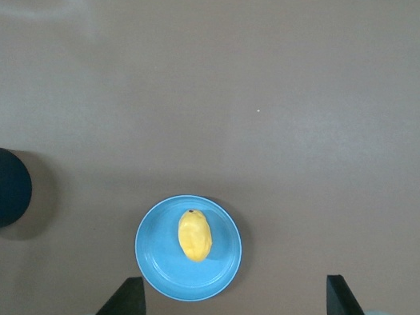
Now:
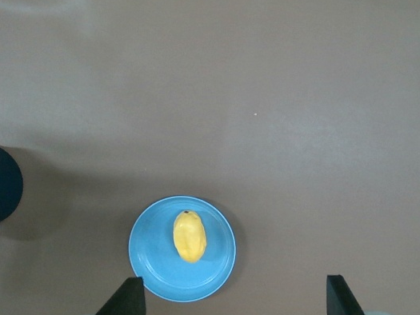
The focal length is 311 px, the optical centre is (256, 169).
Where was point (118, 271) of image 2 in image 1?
[125, 271]
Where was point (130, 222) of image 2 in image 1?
[136, 222]
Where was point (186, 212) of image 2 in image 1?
[191, 211]
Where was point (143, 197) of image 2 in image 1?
[148, 197]
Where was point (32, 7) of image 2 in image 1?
[35, 11]
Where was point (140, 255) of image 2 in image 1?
[147, 254]
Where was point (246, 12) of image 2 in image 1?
[246, 7]
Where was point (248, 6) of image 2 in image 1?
[248, 1]
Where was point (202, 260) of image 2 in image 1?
[208, 259]
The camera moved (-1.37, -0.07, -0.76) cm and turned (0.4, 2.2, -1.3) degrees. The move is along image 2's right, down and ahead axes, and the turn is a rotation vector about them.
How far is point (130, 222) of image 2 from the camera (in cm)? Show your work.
Match in image 1: (136, 222)
Lens distortion: small
With the camera's turn undone = (136, 222) rotated by (-0.4, -2.2, 1.3) degrees = (121, 222)
Parallax in x = 121 - 130 = -9 px, too small to triangulate
Depth: about 58.4 cm
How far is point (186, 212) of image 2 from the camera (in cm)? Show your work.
Match in image 1: (191, 211)
Lens distortion: small
With the camera's turn undone = (191, 211) rotated by (-0.4, -2.2, 1.3) degrees = (177, 212)
Parallax in x = 177 - 186 = -9 px, too small to triangulate
Depth: about 54.7 cm
